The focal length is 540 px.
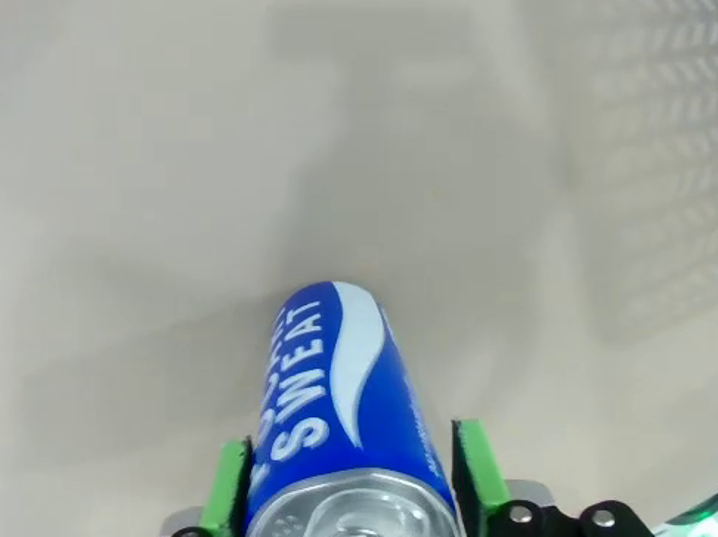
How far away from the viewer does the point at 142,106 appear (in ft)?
0.65

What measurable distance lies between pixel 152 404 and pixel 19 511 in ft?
0.43

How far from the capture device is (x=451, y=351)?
0.24 m

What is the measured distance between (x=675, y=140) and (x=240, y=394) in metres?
0.24

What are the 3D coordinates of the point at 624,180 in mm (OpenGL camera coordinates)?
(123, 41, -226)

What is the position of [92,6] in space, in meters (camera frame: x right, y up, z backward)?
(-0.108, 0.110, -0.184)

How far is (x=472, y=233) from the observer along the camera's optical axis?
22.7 centimetres

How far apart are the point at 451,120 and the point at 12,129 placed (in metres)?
0.19

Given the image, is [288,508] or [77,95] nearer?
[288,508]

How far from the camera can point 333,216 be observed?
0.22m

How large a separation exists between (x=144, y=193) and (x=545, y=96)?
6.85 inches

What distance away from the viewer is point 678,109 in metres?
0.22

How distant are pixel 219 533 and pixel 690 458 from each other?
1.021ft

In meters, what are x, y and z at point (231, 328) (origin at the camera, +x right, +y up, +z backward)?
(-0.056, -0.026, -0.230)

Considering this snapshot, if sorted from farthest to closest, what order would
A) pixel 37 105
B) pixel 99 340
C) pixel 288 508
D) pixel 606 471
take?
pixel 606 471, pixel 99 340, pixel 37 105, pixel 288 508

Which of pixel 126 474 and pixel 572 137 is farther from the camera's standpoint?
pixel 126 474

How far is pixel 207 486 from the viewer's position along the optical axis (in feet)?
0.83

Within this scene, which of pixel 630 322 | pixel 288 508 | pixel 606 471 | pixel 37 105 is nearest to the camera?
pixel 288 508

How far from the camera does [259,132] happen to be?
0.680 ft

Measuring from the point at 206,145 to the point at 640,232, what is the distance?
0.20 metres

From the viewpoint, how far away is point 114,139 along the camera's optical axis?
0.20 meters

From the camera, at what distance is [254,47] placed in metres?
0.20

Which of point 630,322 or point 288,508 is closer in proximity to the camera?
point 288,508
